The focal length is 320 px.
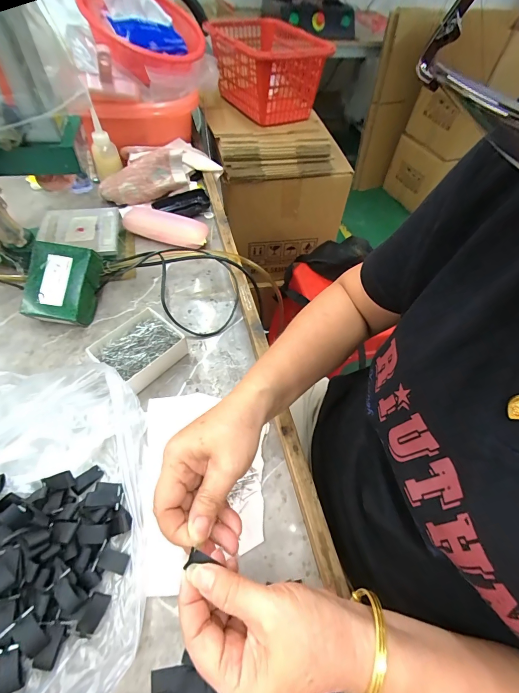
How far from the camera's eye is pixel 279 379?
0.294m

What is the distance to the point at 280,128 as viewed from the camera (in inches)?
28.21

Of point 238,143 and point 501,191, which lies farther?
point 238,143

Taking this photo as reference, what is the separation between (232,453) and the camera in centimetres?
23.6

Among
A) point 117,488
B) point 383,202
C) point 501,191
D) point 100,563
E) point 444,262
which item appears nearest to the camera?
point 501,191

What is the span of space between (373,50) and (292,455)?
6.747 ft

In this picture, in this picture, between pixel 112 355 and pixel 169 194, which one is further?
pixel 169 194

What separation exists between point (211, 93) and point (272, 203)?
26.8 centimetres

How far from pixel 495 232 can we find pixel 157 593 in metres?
0.401

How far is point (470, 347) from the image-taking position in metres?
0.219

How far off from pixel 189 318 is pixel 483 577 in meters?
0.431

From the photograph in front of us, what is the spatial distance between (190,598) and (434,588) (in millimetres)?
211

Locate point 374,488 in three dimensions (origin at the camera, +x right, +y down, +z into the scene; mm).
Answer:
(105, 129, 293)

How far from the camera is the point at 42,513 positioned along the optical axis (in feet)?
1.010

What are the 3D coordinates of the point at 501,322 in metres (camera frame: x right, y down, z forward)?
(0.155, -0.015, 0.205)

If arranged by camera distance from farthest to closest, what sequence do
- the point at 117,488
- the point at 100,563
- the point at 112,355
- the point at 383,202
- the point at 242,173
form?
1. the point at 383,202
2. the point at 242,173
3. the point at 112,355
4. the point at 117,488
5. the point at 100,563

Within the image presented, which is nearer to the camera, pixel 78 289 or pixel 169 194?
pixel 78 289

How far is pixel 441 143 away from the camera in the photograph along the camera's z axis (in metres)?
1.543

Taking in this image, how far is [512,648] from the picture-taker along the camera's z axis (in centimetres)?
22.7

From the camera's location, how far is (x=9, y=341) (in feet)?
1.479

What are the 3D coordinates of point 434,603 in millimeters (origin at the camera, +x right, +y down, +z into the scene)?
(146, 214, 269)

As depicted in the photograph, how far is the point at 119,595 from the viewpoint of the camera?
294mm

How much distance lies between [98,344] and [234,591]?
1.067ft
